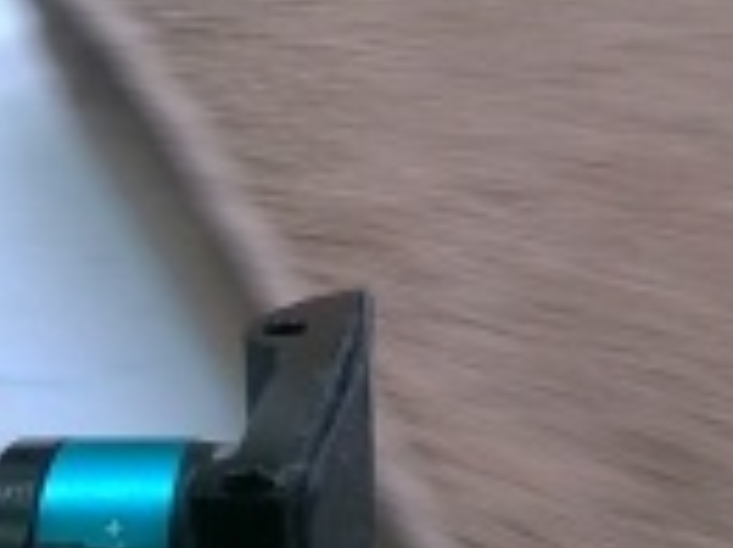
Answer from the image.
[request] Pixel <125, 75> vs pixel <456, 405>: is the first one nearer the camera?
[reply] no
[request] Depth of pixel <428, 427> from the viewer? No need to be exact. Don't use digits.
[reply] fifteen centimetres
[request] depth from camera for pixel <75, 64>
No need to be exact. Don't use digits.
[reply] twenty centimetres
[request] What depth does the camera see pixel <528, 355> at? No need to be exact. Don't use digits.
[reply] sixteen centimetres
